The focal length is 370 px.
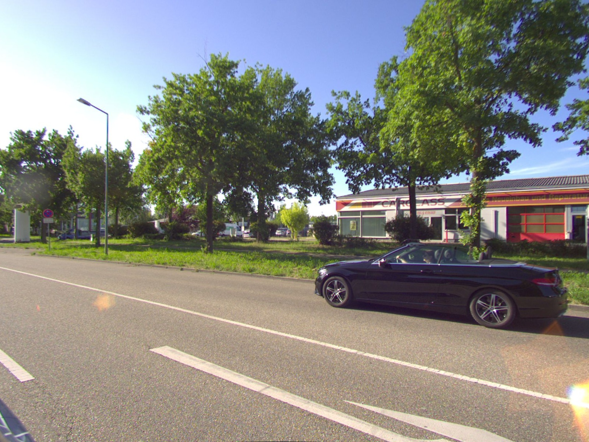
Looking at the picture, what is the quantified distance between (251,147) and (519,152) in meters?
13.0

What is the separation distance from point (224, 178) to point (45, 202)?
24653 mm

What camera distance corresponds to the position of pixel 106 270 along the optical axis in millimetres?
15737

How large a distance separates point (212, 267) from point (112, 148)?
53.0 ft

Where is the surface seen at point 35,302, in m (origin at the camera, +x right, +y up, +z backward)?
(-5.57, -1.70, -7.73)

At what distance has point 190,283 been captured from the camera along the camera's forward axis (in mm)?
11453

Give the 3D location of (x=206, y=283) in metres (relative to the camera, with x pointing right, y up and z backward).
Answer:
(-2.85, -1.95, -11.79)

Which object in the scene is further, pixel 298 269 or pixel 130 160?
pixel 130 160

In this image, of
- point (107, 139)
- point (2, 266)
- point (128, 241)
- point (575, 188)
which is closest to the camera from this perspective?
point (2, 266)

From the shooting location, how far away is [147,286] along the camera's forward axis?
10829mm

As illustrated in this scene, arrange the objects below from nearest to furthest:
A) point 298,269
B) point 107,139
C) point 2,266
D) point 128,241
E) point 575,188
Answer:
point 298,269 → point 2,266 → point 107,139 → point 575,188 → point 128,241

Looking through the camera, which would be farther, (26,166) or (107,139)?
(26,166)

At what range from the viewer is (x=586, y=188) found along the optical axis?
82.0ft

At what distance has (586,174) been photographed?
31046 mm

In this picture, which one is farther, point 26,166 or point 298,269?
point 26,166

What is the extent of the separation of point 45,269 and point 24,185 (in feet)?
61.1

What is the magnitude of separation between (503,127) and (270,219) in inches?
395

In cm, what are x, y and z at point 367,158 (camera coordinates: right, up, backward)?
(381, 319, -1937)

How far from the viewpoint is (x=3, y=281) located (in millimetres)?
11434

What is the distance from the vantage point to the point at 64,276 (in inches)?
508

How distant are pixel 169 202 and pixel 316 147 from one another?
12117 millimetres

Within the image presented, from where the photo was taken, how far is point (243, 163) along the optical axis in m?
16.3

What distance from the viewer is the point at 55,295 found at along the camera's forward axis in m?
8.87
